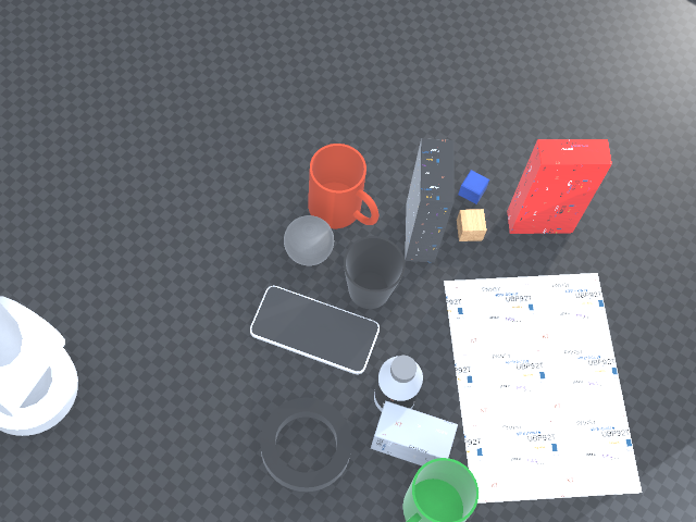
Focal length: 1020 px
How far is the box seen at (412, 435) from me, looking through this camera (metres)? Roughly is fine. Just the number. 1.2
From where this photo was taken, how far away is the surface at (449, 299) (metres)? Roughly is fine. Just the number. 1.4
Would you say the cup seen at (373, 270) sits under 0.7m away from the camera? no
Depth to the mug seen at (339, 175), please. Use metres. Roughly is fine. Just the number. 1.4
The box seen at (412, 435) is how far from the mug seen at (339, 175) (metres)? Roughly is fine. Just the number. 0.4
